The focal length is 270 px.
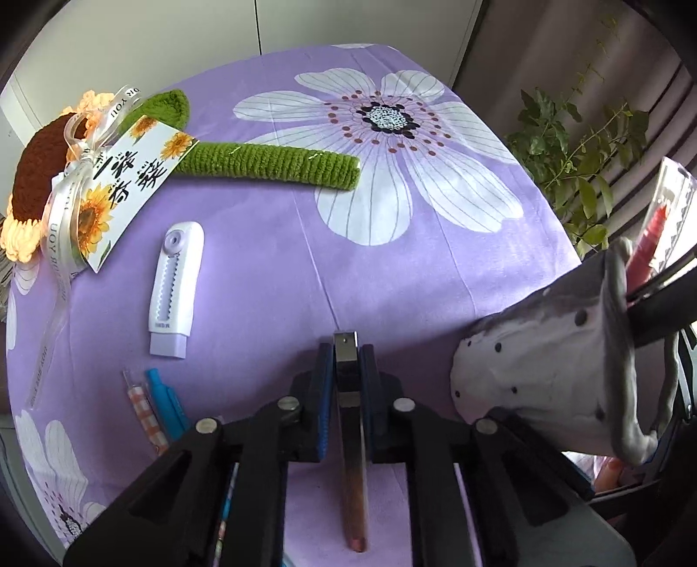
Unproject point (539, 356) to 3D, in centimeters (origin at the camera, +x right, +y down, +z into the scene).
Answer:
(5.8, 2.2, 6.5)

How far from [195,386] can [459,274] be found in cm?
16.2

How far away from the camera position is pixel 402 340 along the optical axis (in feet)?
0.443

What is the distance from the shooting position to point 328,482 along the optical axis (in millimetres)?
106

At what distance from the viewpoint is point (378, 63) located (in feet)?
0.803

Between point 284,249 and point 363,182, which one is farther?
point 363,182

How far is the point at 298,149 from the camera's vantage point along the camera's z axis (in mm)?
148

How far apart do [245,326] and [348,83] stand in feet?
0.820

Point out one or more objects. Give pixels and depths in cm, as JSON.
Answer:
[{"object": "holder", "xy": [545, 371], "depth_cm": 6.1}, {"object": "white correction tape", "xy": [176, 288], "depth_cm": 12.0}, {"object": "flowered purple tablecloth", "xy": [436, 271], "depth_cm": 15.0}, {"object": "crochet sunflower", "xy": [269, 166], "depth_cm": 14.7}, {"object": "checked pen", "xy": [143, 410], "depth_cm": 10.0}, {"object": "blue pen", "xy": [165, 401], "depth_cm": 10.6}]

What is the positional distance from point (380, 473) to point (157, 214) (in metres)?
0.214

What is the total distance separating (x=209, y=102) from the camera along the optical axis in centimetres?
20.0

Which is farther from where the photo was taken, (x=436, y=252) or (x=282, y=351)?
(x=436, y=252)

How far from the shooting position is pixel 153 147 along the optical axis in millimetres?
134

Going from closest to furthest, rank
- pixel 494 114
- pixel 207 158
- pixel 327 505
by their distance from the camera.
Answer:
pixel 327 505, pixel 207 158, pixel 494 114

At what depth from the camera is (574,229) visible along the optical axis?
413mm

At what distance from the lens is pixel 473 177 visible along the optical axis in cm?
18.2

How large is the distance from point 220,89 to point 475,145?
0.889 ft

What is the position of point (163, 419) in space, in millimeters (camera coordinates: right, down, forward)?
(-98, 71, 102)
